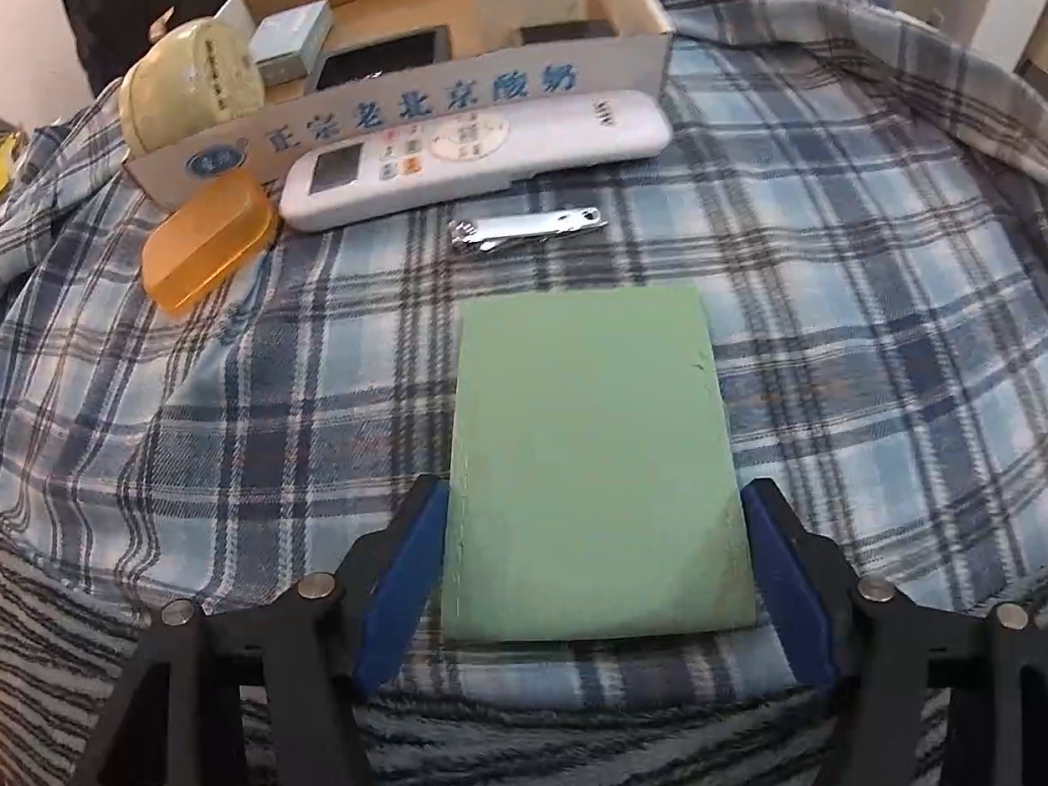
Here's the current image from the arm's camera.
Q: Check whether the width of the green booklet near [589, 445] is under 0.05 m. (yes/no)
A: no
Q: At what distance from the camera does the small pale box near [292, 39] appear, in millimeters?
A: roughly 208 mm
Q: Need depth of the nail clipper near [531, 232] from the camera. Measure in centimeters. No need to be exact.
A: roughly 16 cm
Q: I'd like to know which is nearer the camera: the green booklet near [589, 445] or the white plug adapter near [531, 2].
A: the green booklet
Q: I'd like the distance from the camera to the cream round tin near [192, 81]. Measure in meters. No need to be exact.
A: roughly 0.13 m
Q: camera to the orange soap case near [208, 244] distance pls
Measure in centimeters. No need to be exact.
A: roughly 14 cm
